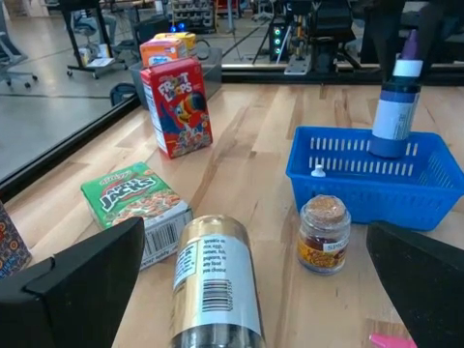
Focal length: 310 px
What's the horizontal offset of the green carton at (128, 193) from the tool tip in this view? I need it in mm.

left 126 mm

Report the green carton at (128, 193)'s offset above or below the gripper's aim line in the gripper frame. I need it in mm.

down 86 mm

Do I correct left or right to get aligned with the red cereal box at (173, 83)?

left

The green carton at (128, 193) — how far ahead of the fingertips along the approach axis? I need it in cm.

23.3 cm

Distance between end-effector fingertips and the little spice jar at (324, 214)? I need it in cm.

18.5 cm

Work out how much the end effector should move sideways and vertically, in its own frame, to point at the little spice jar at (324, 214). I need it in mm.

right 74 mm and down 71 mm

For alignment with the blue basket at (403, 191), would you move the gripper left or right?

right

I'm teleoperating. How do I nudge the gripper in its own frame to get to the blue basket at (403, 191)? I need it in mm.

right 163 mm, down 65 mm and forward 191 mm

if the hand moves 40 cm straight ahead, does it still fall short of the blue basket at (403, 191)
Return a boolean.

false

